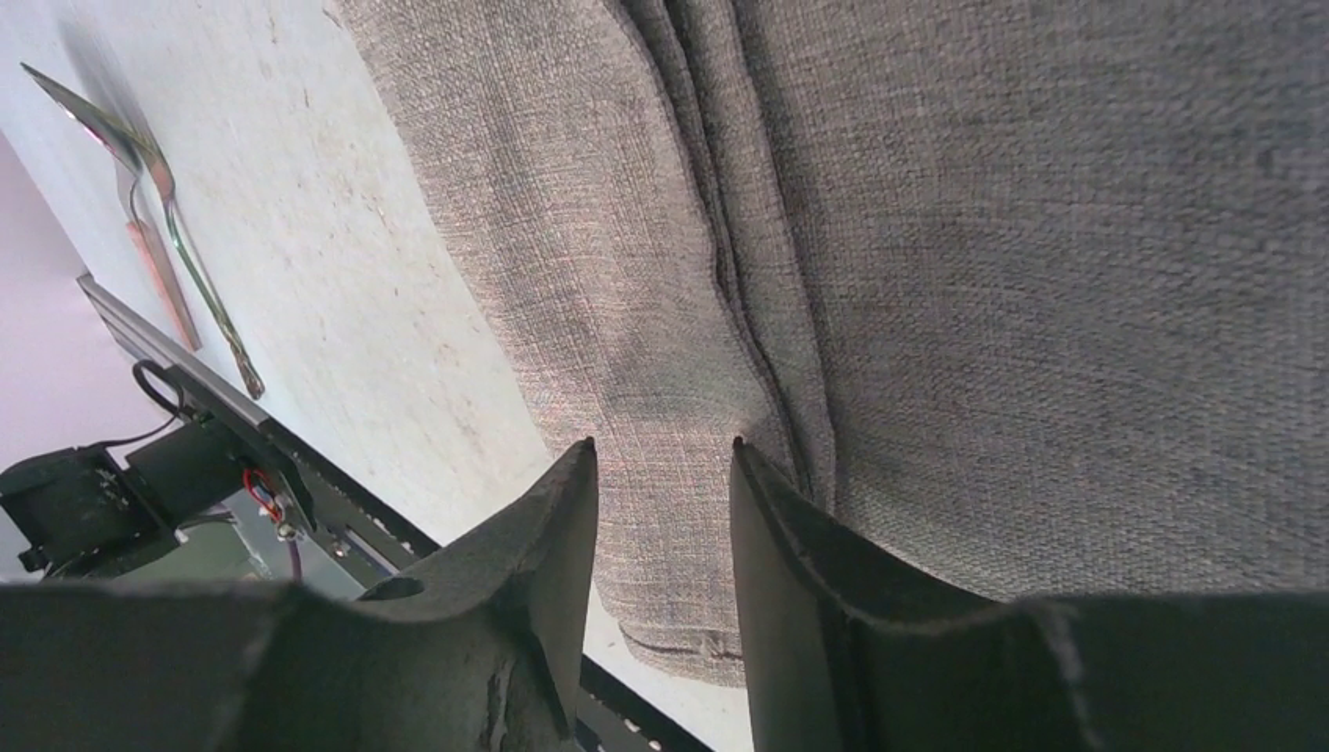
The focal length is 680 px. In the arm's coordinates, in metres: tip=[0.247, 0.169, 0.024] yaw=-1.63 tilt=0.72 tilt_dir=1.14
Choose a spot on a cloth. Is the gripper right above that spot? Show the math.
Cloth: pixel (911, 238)
Spot straight below the gripper: (674, 443)
Offset right in the picture ≈ 0.039 m
Offset up in the picture ≈ 0.060 m
Picture right, in the arm's axes = (cos(yaw), sin(yaw)) = (cos(-1.63), sin(-1.63)) = (-0.059, -0.998)
Picture up, in the arm's axes = (-sin(yaw), cos(yaw)) = (0.998, -0.059)
Move = offset right · picture right + offset up · picture up = 0.039 · (-0.059, -0.998) + 0.060 · (0.998, -0.059) = (0.058, -0.042) m
New position = tip + move = (0.247, 0.169) + (0.058, -0.042) = (0.305, 0.127) m
Distance to move = √(0.058² + (-0.042)²) = 0.072 m
Lined up (within 0.02 m)? 0.072 ≥ 0.02, so no
